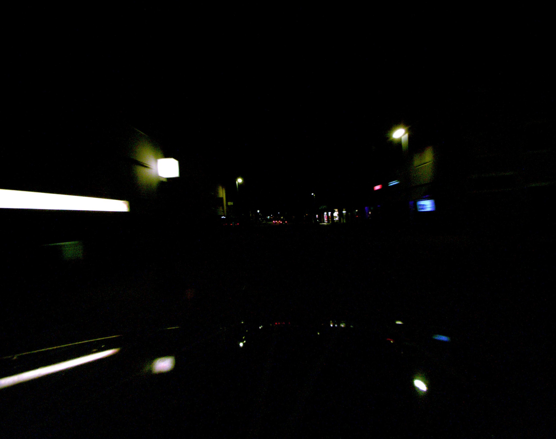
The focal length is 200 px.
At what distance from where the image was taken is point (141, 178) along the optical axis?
816cm

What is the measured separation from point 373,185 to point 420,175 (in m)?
6.43

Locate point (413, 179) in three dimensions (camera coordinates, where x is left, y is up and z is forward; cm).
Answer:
(-893, 279, 1299)

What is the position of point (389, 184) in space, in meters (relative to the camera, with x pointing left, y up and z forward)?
(-8.85, 3.02, 15.66)

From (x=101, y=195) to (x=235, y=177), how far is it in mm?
25363

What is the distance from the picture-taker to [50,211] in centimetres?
484

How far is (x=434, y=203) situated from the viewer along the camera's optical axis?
11.3m

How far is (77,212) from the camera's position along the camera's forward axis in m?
5.46

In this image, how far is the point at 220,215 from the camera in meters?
19.6

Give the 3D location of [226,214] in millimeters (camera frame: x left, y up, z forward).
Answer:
(6107, 824, 22796)

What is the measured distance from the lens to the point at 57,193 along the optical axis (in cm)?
201

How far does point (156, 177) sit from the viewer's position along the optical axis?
9.09 m

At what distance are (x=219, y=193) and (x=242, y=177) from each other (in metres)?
27.9

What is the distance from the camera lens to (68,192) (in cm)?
210

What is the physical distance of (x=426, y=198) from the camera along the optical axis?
40.1 feet
